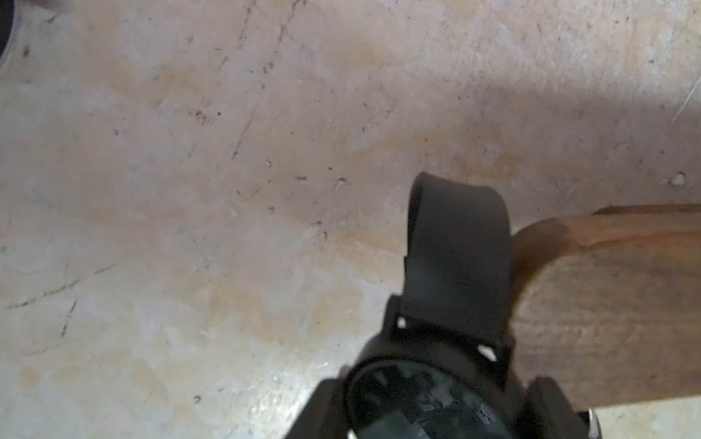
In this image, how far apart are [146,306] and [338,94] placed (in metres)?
0.11

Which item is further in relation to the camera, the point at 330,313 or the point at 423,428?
the point at 330,313

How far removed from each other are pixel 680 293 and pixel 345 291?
127mm

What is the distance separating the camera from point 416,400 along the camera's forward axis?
8.7cm

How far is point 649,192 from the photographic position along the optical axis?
192mm

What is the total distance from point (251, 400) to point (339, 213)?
79 mm

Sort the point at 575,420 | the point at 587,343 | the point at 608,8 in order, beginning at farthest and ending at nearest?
1. the point at 608,8
2. the point at 587,343
3. the point at 575,420

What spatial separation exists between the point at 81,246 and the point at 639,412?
0.25 metres

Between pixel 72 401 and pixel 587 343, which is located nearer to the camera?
pixel 587 343

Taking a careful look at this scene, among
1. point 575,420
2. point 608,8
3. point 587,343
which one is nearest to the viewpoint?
point 575,420

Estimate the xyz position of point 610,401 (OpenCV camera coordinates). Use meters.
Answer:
(0.073, 0.047, 0.117)

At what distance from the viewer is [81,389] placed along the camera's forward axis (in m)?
0.20

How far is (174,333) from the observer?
0.653ft

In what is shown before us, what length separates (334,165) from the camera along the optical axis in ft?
0.64

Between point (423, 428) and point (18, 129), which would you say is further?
point (18, 129)

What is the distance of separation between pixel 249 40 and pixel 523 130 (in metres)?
0.13

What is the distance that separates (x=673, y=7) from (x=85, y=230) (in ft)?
0.94

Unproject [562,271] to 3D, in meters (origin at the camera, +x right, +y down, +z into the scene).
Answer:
(0.056, 0.013, 0.108)

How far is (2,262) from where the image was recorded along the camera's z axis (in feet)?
0.65

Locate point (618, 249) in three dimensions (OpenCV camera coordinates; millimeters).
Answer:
(72, 8, 108)

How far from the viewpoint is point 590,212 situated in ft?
0.63

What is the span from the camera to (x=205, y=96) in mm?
194

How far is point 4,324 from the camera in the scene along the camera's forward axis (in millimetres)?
200
